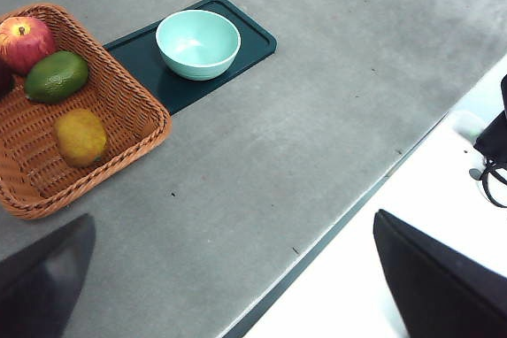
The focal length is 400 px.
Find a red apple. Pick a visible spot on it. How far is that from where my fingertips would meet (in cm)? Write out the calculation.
Where the fingertips would meet: pixel (239, 222), depth ≈ 12.3 cm
Red apple: pixel (22, 43), depth ≈ 50.3 cm
Ahead = object depth - fingertip depth = 50.3 - 12.3 = 38.0 cm
Right of the fingertips ≈ -26.6 cm
Down from the fingertips ≈ -13.2 cm
Distance = √(ahead² + right² + down²) = √(38.0² + (-26.6)² + (-13.2)²) = 48.2 cm
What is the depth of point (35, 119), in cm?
51.5
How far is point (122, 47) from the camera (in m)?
0.623
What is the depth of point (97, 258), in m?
0.432
